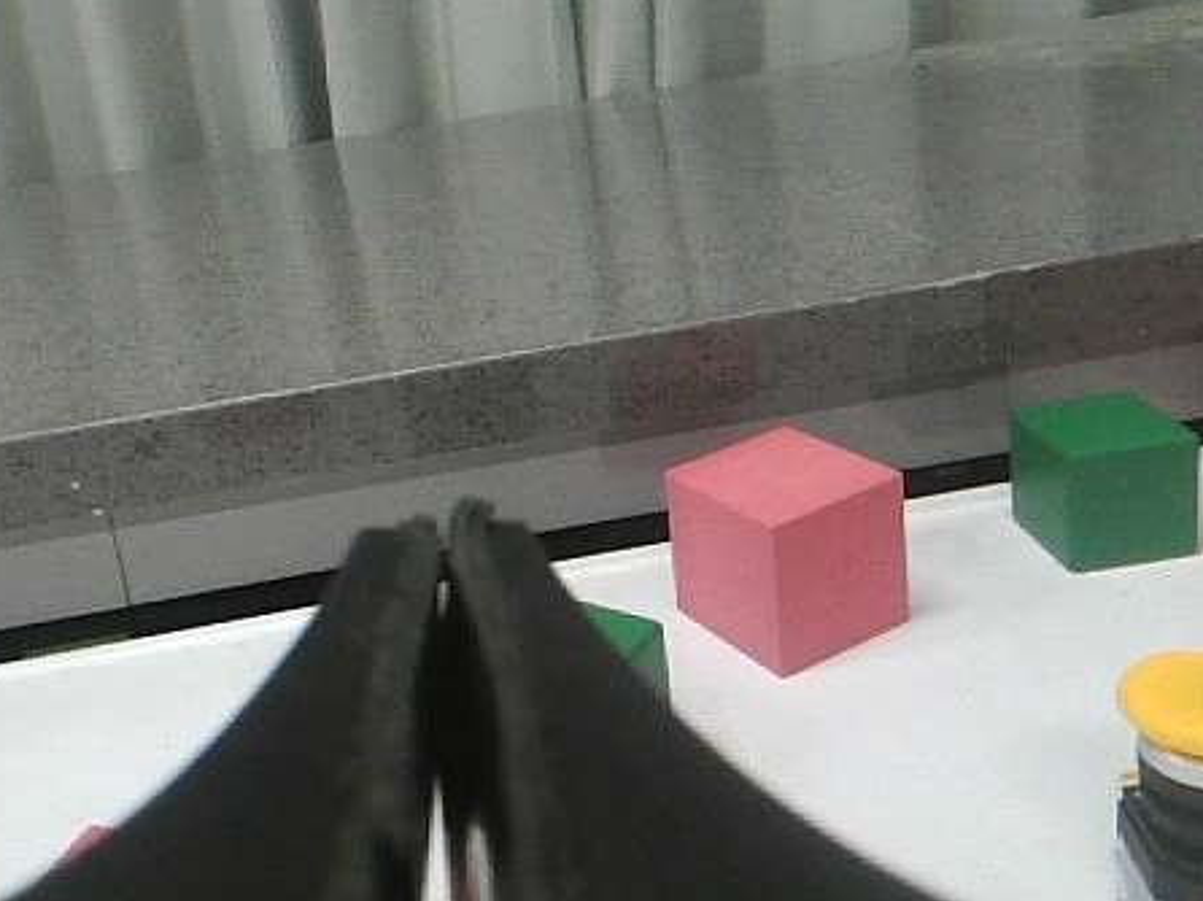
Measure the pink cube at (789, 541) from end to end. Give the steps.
Real size ≈ 9.1 cm
Edges: (779, 430), (801, 667)
Apparent size = √((801 - 779)² + (667 - 430)²) = 238 px
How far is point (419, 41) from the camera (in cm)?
113.8
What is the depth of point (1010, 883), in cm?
37.0
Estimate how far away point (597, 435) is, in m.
0.56
